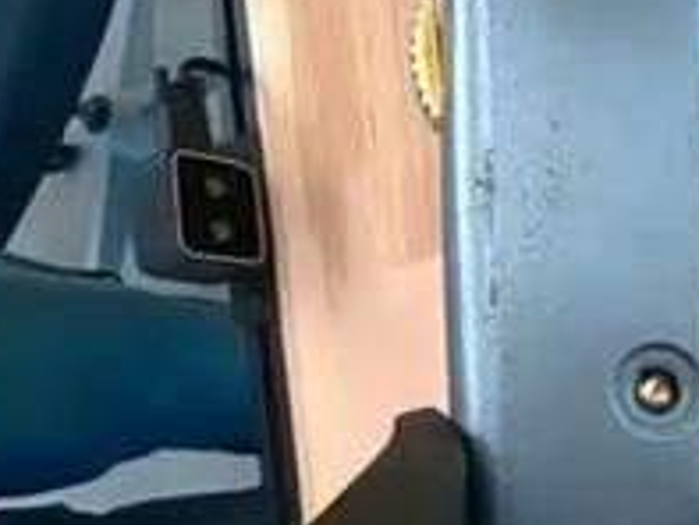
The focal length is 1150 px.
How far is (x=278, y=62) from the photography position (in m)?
0.492

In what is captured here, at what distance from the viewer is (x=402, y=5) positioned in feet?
1.492

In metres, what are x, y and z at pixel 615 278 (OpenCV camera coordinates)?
(0.022, 0.001, 0.094)

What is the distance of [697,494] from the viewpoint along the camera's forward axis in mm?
91

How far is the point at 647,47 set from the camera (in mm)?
97

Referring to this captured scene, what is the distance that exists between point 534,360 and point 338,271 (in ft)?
1.195

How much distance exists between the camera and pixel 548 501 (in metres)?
0.092

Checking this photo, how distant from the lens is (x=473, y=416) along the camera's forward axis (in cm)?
9.6

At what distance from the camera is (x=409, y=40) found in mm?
450

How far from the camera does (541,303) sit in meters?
0.095

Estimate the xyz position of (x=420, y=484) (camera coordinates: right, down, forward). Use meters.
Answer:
(0.006, 0.017, 0.086)

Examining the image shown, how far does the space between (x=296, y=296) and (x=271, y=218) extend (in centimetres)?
3.7

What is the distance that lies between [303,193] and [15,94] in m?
0.786

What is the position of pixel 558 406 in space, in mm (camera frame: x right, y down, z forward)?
(17, 12, 94)

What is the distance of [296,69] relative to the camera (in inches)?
19.14
